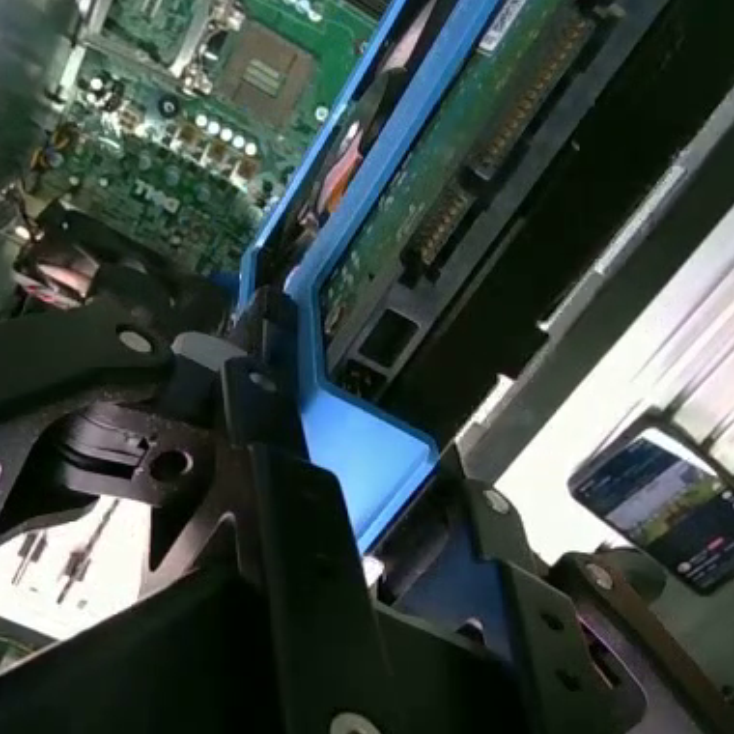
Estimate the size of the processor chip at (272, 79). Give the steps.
Physical span ≈ 4.1 cm
Edges: (229, 56), (301, 94)
Apparent span = √((301 - 229)² + (94 - 56)²) = 81 px
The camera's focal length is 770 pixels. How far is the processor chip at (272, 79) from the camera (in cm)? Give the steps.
Depth = focal length · physical span / apparent span = 770 · 4.1 / 81 = 39.0 cm
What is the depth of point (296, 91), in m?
0.398
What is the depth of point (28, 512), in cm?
10.2
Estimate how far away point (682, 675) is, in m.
0.106
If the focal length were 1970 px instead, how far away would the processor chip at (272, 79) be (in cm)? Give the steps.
Depth = focal length · physical span / apparent span = 1970 · 4.1 / 81 = 99.7 cm
